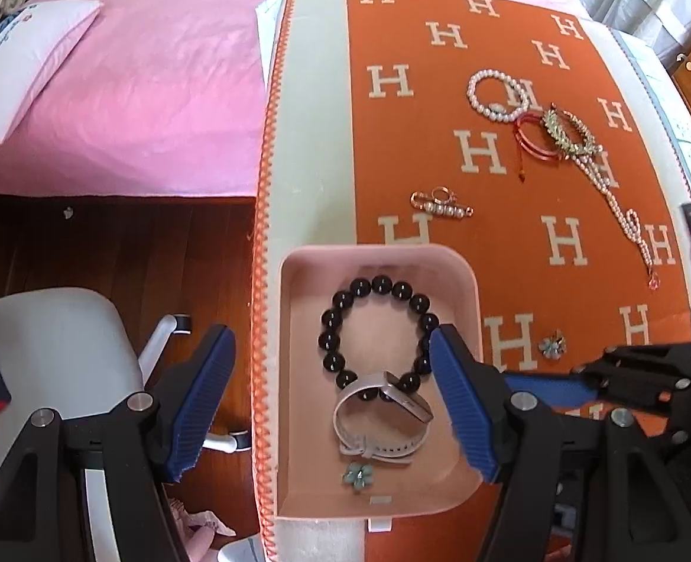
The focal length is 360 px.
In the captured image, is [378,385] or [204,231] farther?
[204,231]

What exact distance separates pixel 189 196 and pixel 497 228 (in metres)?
0.775

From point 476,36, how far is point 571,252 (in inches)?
12.41

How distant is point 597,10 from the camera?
1.046 meters

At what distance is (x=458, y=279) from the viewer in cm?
27.0

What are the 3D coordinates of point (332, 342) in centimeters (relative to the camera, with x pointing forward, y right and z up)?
(28.3, -1.0, -4.8)

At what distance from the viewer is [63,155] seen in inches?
24.32

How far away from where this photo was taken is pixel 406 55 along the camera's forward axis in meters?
0.374

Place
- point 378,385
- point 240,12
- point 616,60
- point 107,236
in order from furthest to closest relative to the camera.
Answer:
point 107,236 → point 240,12 → point 616,60 → point 378,385

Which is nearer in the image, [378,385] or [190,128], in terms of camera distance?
[378,385]

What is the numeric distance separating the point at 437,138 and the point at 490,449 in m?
0.333

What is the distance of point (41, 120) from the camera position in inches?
21.14

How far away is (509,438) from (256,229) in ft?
0.918

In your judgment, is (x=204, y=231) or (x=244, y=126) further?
(x=204, y=231)

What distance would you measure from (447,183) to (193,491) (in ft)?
3.536

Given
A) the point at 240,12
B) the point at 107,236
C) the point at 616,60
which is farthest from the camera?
the point at 107,236

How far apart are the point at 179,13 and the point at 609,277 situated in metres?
0.928

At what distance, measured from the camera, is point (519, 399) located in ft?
0.264

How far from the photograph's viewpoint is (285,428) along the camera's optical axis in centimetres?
26.9

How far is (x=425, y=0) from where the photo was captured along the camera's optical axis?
40.9 cm

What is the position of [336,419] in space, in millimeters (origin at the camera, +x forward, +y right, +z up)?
(268, -6, -107)

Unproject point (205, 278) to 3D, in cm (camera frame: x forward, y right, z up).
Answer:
(106.0, -42.6, 0.1)

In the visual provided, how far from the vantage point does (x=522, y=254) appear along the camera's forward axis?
31.6 cm
